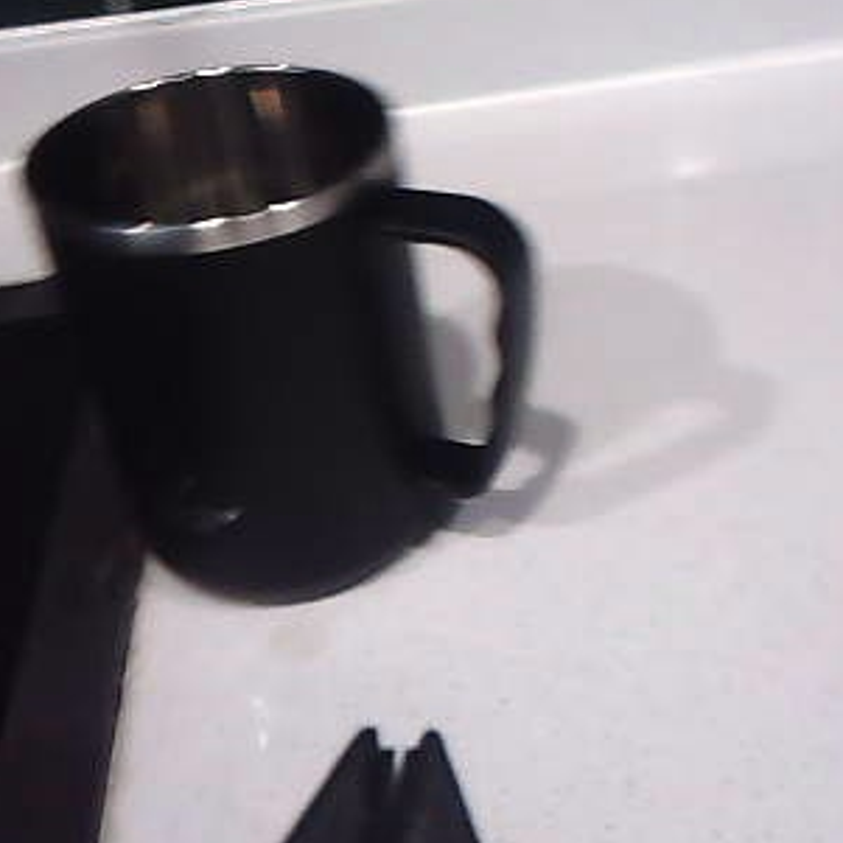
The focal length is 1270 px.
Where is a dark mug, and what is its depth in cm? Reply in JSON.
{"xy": [231, 228], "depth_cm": 25.9}
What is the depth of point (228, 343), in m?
0.272
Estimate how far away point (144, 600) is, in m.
0.322
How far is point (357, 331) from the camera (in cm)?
28.6
